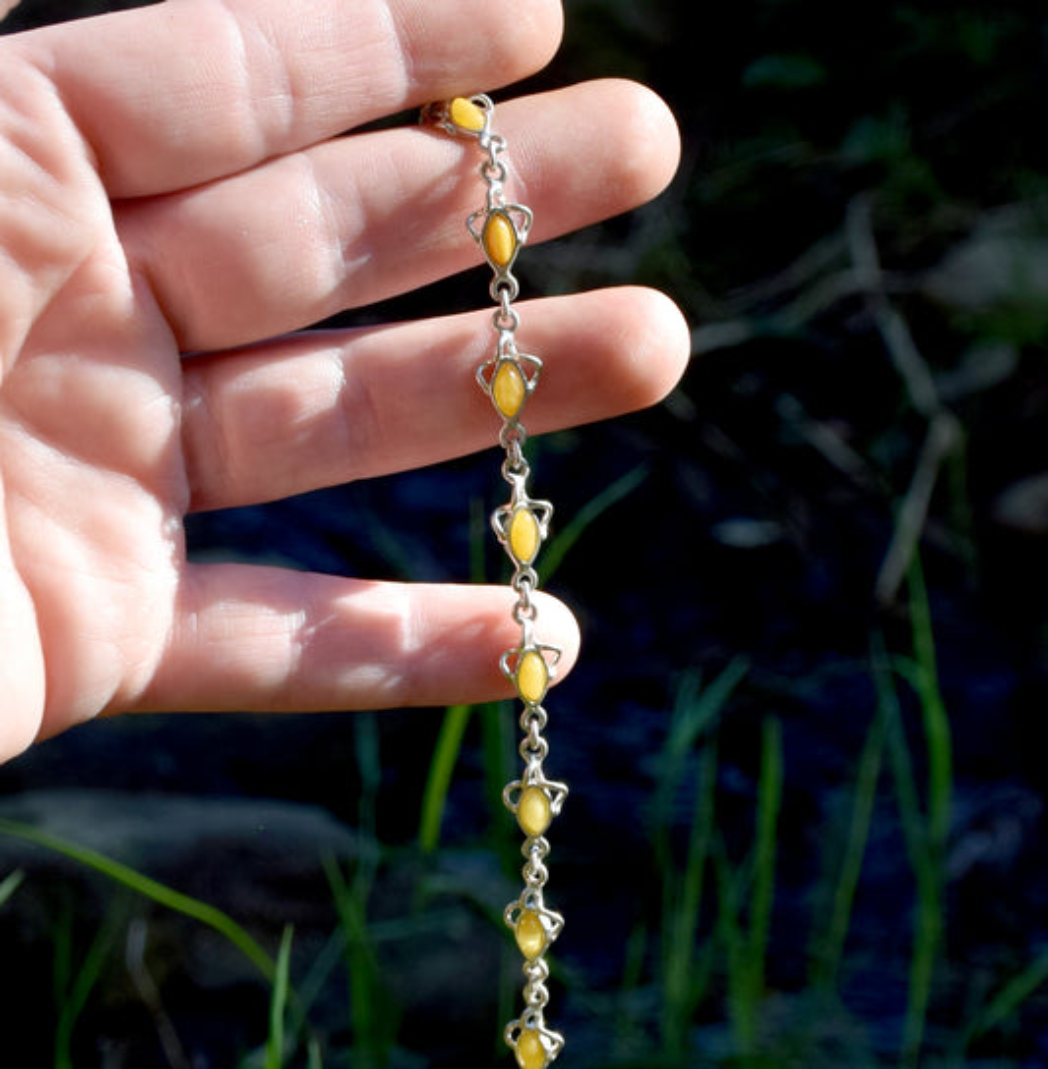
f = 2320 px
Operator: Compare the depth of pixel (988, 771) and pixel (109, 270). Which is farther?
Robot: pixel (988, 771)
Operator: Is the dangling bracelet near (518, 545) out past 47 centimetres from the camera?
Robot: No
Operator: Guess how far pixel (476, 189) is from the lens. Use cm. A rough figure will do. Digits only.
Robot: 34
